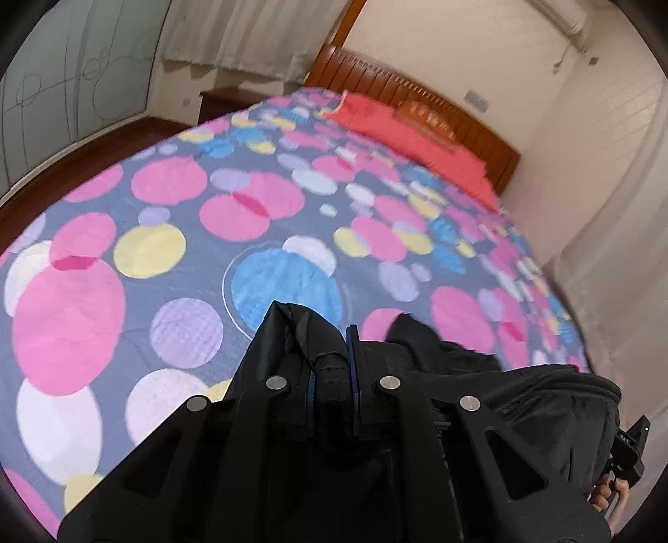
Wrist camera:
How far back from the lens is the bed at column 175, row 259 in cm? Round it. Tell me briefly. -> Its depth is about 27 cm.
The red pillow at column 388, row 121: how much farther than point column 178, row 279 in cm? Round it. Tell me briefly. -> About 78 cm further away.
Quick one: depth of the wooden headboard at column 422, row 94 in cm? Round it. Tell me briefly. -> That's 122 cm.
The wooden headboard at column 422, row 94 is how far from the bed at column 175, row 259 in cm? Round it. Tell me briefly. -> Somewhere around 158 cm.
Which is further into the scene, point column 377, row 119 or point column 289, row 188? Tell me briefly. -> Point column 377, row 119 lies farther out.
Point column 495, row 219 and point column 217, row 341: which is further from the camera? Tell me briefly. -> Point column 495, row 219 is the farther one.
